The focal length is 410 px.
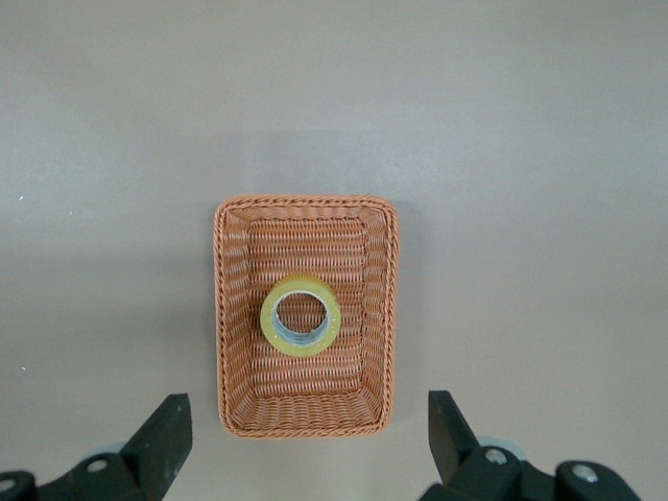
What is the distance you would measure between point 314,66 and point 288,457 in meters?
0.596

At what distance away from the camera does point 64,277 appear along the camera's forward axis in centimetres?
59.1

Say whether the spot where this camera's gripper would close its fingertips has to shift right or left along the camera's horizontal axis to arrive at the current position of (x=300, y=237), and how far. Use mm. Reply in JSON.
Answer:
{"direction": "left", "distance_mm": 43}

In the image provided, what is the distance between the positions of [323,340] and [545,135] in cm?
44.3

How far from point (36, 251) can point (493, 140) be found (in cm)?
68.9

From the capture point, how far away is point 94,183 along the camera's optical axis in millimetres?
576

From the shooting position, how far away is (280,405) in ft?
2.008

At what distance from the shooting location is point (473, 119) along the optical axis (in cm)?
58.6

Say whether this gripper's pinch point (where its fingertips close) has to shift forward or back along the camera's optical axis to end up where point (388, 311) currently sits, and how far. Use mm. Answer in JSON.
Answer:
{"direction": "forward", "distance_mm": 395}

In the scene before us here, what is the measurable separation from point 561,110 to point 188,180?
0.554 meters

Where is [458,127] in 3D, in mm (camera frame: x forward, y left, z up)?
(587, -178, 181)

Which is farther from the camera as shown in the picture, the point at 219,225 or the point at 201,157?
the point at 201,157

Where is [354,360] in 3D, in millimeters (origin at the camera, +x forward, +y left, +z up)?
(625, -28, -168)

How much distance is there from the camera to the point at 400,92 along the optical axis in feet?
1.894

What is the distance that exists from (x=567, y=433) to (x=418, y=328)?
310mm

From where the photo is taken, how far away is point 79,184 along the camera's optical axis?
57.6 centimetres

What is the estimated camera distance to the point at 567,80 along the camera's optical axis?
22.99 inches

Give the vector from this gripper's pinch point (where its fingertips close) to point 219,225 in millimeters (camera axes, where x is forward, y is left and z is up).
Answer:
(373, 145, 95)

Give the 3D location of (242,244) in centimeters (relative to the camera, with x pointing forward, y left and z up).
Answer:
(58.6, 13.6, 1.1)

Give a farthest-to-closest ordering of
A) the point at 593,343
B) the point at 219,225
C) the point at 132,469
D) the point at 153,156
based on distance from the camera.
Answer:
1. the point at 593,343
2. the point at 153,156
3. the point at 219,225
4. the point at 132,469

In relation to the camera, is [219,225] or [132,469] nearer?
[132,469]

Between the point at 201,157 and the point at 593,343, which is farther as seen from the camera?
the point at 593,343

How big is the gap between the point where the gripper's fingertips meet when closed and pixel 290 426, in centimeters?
46.0

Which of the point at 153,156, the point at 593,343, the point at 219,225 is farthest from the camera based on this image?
the point at 593,343

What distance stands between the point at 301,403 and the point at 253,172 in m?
0.353

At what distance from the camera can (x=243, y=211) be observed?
557 millimetres

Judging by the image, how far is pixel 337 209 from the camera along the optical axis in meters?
0.569
